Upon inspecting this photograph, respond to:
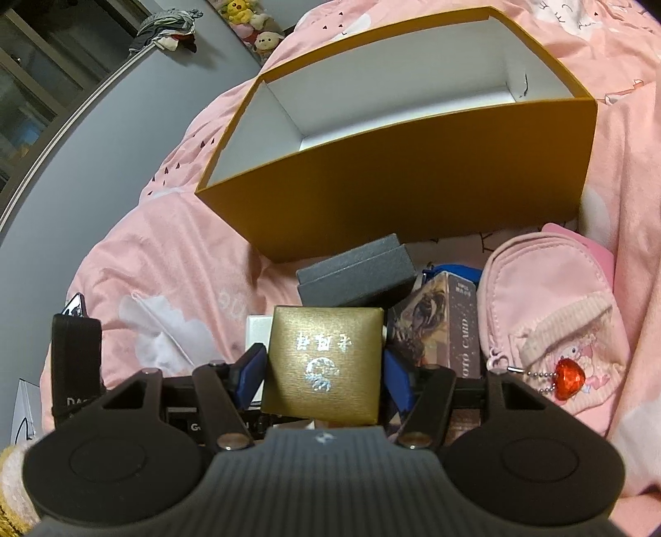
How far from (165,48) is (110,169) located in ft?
2.46

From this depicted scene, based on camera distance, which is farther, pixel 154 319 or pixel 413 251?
pixel 154 319

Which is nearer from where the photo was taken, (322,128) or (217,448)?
(217,448)

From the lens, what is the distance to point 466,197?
198mm

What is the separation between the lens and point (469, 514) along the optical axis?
0.115 feet

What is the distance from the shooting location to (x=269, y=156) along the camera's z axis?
0.33m

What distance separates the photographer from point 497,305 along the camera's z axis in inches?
5.26

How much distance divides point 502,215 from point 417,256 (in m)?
0.08

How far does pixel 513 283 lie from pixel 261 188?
0.18 m

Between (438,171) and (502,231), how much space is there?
0.291ft

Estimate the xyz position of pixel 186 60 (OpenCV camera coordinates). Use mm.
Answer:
(-786, -1223, 1280)

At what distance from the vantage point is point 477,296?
5.56 inches

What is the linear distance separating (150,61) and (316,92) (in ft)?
4.80

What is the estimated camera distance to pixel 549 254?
5.19 inches

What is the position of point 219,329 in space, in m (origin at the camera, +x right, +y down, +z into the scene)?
(-0.097, 0.046, 0.265)

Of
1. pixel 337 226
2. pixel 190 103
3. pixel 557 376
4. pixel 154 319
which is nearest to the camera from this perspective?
pixel 557 376

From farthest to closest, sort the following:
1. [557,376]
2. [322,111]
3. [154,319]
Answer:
[322,111] > [154,319] > [557,376]

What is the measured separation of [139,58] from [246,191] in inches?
62.66

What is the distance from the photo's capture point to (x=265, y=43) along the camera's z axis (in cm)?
154.6

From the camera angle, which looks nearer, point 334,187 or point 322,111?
point 334,187

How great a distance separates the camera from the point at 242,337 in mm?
260

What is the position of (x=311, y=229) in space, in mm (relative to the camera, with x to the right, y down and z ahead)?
(-13, -41, 257)

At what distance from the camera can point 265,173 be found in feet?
0.67
